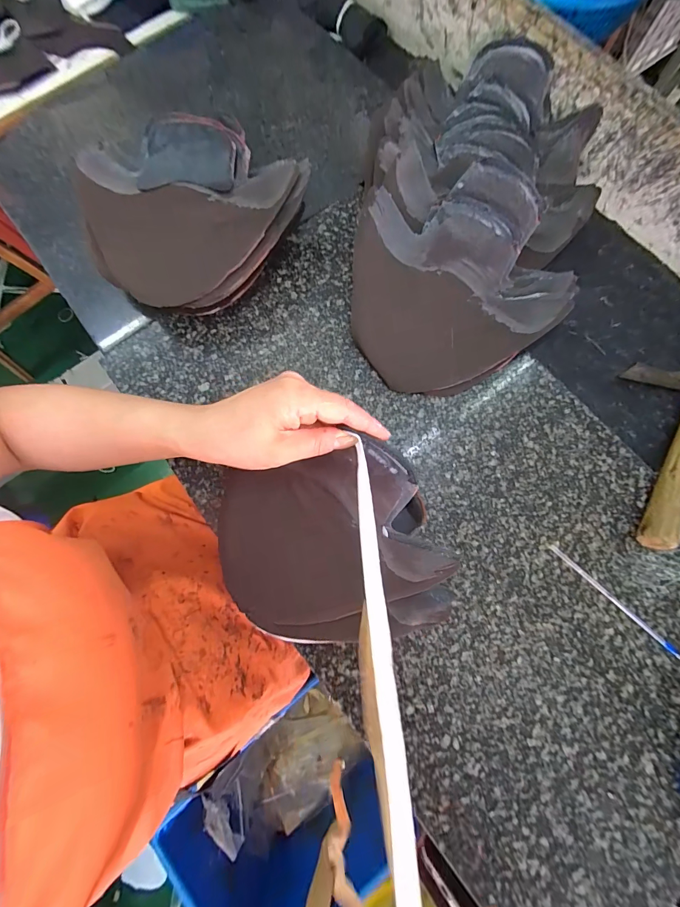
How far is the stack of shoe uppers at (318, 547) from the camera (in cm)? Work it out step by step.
Opposite edges: (219, 558), (456, 558)
Physical size: about 19.4 cm
Size in the image = 456 - 219 = 237 px
Focal length: about 350 px
Depth = focal length * physical size / size in the image = 350 * 19.4 / 237 = 28.6 cm
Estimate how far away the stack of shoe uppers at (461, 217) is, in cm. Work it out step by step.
Opposite edges: (507, 37), (447, 394)
Physical size: about 37.4 cm
Size in the image = sqrt((507 - 447)^2 + (394 - 37)^2) = 362 px
Depth = focal length * physical size / size in the image = 350 * 37.4 / 362 = 36.2 cm
